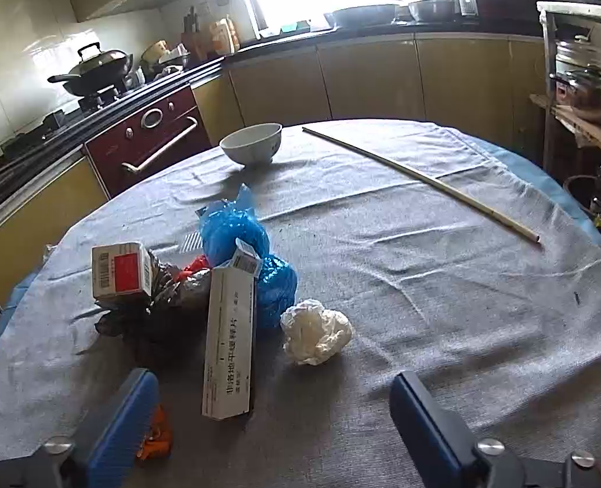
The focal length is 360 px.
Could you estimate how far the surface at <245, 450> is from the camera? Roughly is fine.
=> 22 cm
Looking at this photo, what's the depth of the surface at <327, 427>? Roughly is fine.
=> 22 cm
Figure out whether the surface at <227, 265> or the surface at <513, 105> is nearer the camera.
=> the surface at <227, 265>
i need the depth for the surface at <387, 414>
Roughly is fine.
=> 22 cm
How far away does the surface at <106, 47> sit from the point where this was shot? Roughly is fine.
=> 143 cm
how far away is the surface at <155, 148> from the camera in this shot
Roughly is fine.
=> 101 cm
